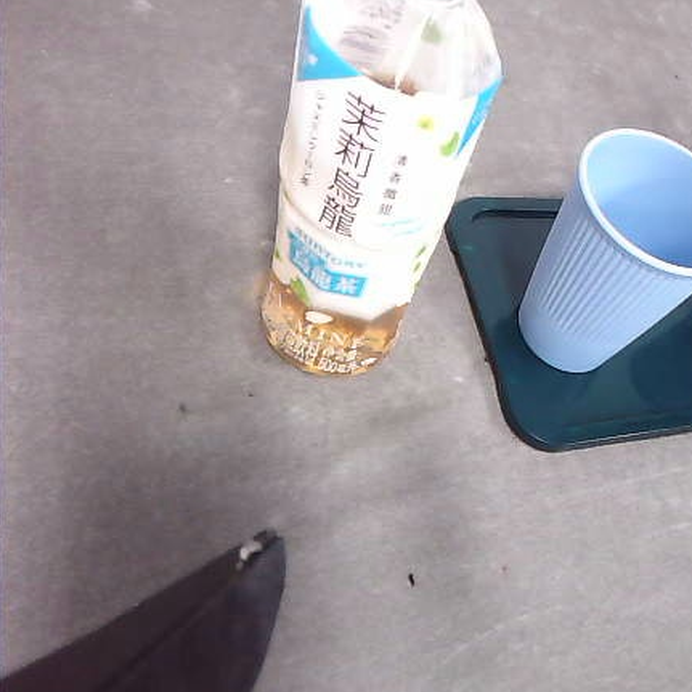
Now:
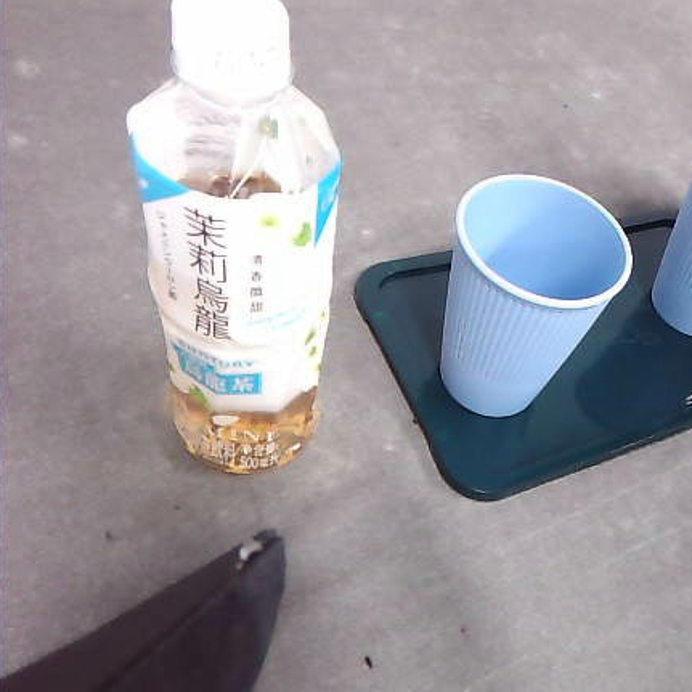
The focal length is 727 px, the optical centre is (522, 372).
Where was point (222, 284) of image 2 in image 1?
[361, 179]
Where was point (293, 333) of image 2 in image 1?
[409, 243]
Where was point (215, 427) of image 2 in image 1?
[306, 324]
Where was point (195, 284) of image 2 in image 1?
[333, 174]
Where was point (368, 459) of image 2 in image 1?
[436, 387]
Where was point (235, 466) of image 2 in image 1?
[313, 366]
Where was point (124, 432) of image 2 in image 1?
[210, 312]
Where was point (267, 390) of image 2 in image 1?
[366, 297]
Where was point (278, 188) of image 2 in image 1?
[442, 91]
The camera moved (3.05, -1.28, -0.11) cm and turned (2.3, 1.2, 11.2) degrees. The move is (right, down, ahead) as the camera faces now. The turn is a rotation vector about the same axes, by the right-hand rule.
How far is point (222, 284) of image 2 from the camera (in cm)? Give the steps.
In image 1: (361, 179)
Lens distortion: small
Corrected for the turn = (361, 179) rotated by (-2.3, -1.2, -11.2) degrees = (315, 245)
Parallax in x = 315 − 222 = 93 px
Pixels from centre = 315 − 522 = -207 px
Depth = (focal length × move right − pixels from centre × move ahead) / parallax = (727 × 3.05 − (-207) × (-0.11)) / 93 = (2217.35 − 22.77) / 93 = 2194.58 / 93 = 23.6 cm
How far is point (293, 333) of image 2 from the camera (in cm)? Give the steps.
In image 1: (409, 243)
Lens distortion: small
Corrected for the turn = (409, 243) rotated by (-2.3, -1.2, -11.2) degrees = (374, 298)
Parallax in x = 374 − 293 = 81 px
Pixels from centre = 374 − 522 = -148 px
Depth = (focal length × move right − pixels from centre × move ahead) / parallax = (727 × 3.05 − (-148) × (-0.11)) / 81 = (2217.35 − 16.28) / 81 = 2201.07 / 81 = 27.2 cm
